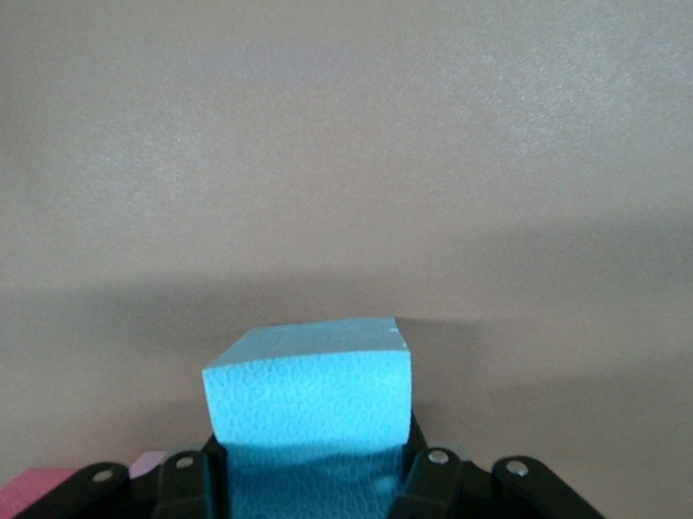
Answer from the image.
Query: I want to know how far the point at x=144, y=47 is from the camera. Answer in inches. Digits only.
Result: 6.6
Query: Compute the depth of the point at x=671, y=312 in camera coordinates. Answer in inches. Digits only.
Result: 6.4
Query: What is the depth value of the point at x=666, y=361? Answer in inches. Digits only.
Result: 6.5
